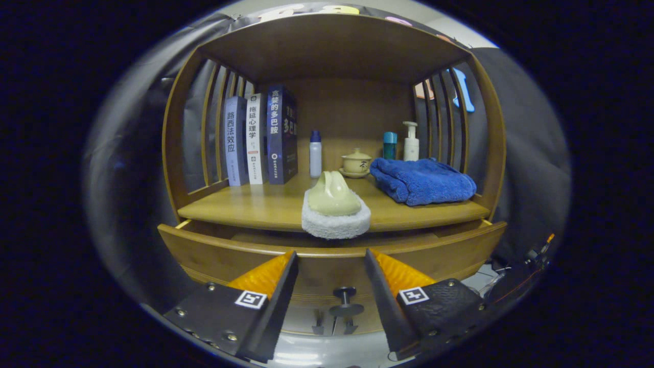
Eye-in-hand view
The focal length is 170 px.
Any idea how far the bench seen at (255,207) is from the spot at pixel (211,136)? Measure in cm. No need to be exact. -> 24 centimeters
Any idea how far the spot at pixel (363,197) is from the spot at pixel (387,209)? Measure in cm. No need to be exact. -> 6 centimeters
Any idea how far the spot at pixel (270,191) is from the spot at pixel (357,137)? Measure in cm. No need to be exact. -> 34 centimeters
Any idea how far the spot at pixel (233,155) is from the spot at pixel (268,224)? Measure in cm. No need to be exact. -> 25 centimeters
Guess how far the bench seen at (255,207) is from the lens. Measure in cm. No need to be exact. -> 24 centimeters
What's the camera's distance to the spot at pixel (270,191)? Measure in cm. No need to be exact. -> 31 centimeters
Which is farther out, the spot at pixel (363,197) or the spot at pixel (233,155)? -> The spot at pixel (233,155)
